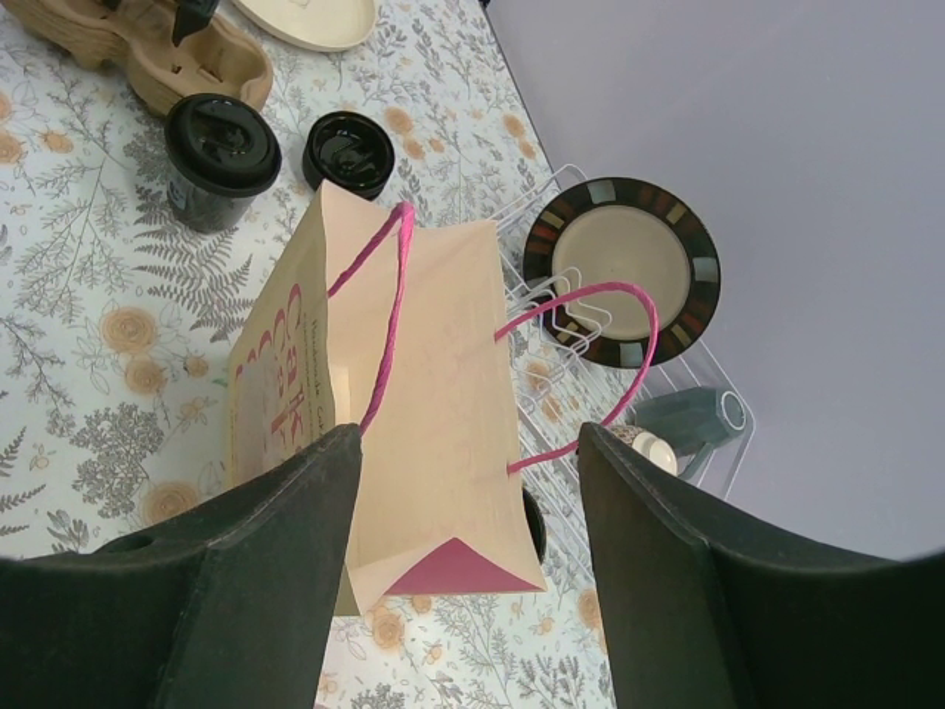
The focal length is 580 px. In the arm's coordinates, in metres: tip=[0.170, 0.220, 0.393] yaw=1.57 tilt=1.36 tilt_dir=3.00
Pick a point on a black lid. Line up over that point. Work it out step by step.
Black lid: pixel (222, 144)
Spot straight below the gripper: (199, 566)
Offset right in the picture ≈ -0.062 m, after correcting for the viewing angle (in raw pixels, the point is right of the landing spot)
Offset up in the picture ≈ 0.297 m
Picture right, in the arm's axes = (cos(yaw), sin(yaw)) = (cos(1.57), sin(1.57)) = (0.001, 1.000)
Picture up, in the arm's axes = (-sin(yaw), cos(yaw)) = (-1.000, 0.001)
Move = offset right × picture right + offset up × picture up = -0.062 × (0.001, 1.000) + 0.297 × (-1.000, 0.001) = (-0.297, -0.062) m
Target = tip + move = (0.170, 0.220) + (-0.297, -0.062) = (-0.127, 0.158) m
Distance to move = √((-0.297)² + (-0.062)²) = 0.303 m
Lined up before the move (within 0.02 m)? 0.303 ≥ 0.02, so no
